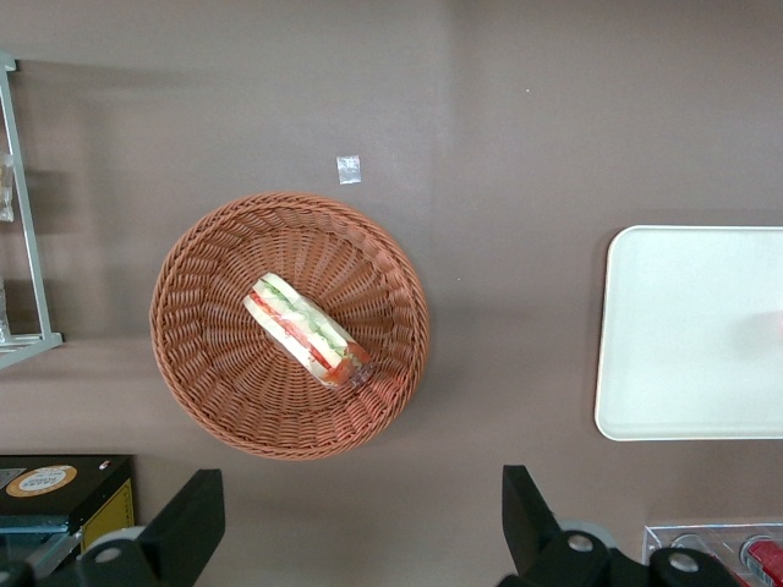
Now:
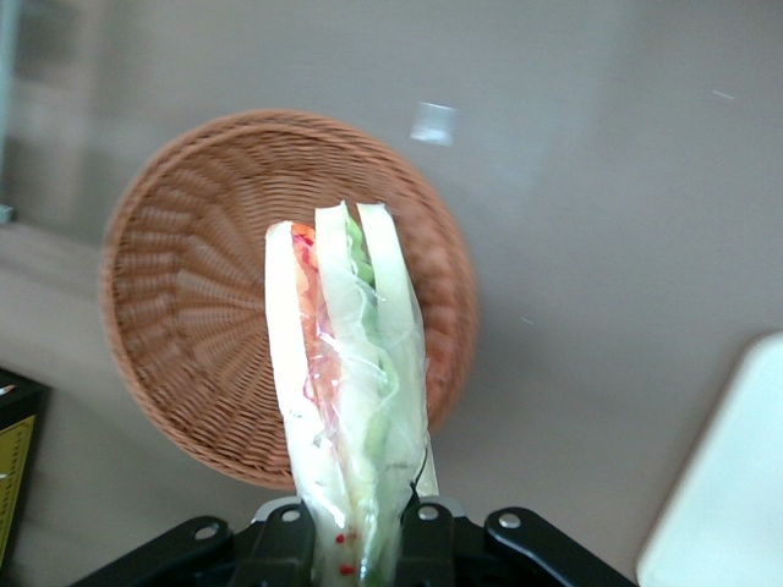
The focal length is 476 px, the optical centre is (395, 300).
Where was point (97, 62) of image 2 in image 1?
[93, 205]
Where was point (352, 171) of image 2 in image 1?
[305, 220]
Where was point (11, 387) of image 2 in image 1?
[107, 462]
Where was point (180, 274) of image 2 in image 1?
[205, 333]
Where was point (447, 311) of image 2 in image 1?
[401, 290]
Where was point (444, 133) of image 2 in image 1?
[359, 173]
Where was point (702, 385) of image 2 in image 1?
[588, 280]
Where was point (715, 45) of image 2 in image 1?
[510, 62]
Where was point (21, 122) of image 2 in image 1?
[49, 266]
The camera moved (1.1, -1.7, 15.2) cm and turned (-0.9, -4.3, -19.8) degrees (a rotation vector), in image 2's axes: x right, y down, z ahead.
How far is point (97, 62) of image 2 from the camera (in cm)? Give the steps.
Same point in image 1: (93, 205)
Lens distortion: small
Corrected for the turn = (93, 205) rotated by (0.9, 4.3, 19.8) degrees = (188, 114)
Disparity in x = 188 - 97 = 91 px
Pixels from centre = 188 - 395 = -207 px
Depth = (focal length * move right - pixels from centre * move ahead) / disparity = (476 * 1.1 - (-207) * 15.2) / 91 = (523.6 - (-3146.4)) / 91 = 3670 / 91 = 40.3 cm
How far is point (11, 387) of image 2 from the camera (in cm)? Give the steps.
Same point in image 1: (107, 462)
Lens distortion: small
Corrected for the turn = (107, 462) rotated by (0.9, 4.3, 19.8) degrees = (120, 351)
Disparity in x = 120 - 11 = 109 px
Pixels from centre = 120 - 395 = -275 px
Depth = (focal length * move right - pixels from centre * move ahead) / disparity = (476 * 1.1 - (-275) * 15.2) / 109 = (523.6 - (-4180)) / 109 = 4703.6 / 109 = 43.2 cm
